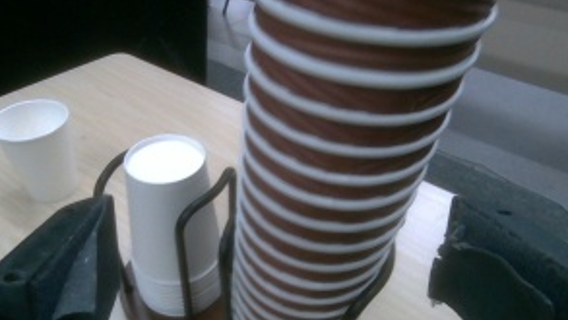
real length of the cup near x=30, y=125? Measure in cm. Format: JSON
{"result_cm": 10.7}

